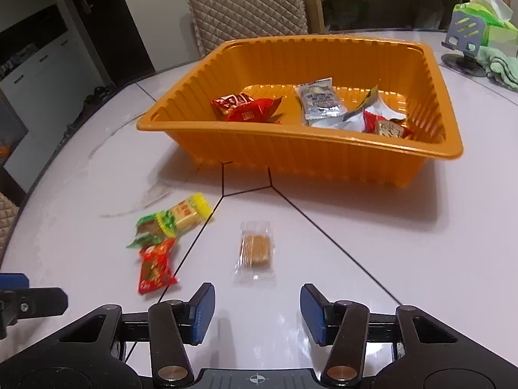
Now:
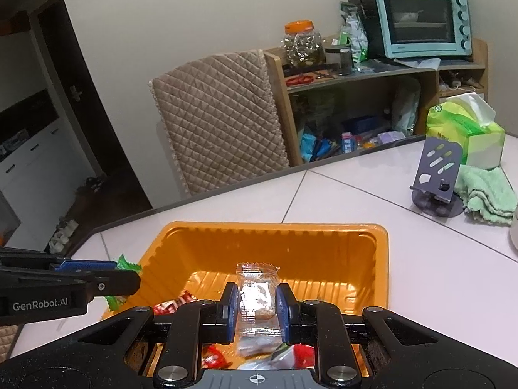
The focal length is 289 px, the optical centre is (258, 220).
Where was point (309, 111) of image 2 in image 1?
[333, 16]
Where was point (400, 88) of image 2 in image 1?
[423, 8]
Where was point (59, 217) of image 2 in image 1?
[67, 124]
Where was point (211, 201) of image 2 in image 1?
hidden
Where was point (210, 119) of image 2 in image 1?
[239, 9]
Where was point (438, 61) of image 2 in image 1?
out of view
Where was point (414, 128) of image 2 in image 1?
hidden
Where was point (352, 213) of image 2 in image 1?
hidden
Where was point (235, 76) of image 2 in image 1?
out of view
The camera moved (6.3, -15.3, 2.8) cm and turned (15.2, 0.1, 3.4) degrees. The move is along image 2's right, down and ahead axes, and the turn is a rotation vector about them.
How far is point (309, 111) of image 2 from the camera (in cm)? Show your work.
Match in image 1: (333, 16)
Lens distortion: too large to triangulate
Estimated depth: about 120.5 cm
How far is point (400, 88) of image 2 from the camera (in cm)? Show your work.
Match in image 1: (423, 8)
Lens distortion: too large to triangulate
Estimated depth: about 103.7 cm
